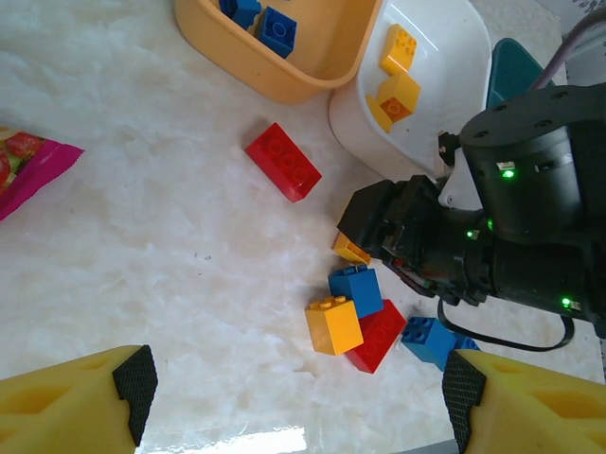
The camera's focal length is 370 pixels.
Measured sideways from the fingers, the position of the blue brick is 0.051 metres to the right.
Moving straight along its axis, the tool tip reaches the level of the blue brick after 0.202 metres.
